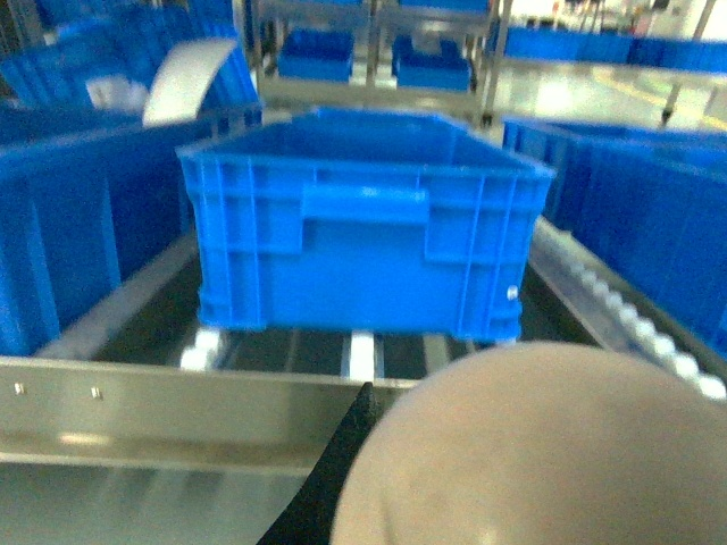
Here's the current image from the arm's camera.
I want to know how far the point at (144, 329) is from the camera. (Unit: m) 0.423
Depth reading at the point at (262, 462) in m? 0.367
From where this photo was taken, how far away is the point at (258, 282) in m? 0.401
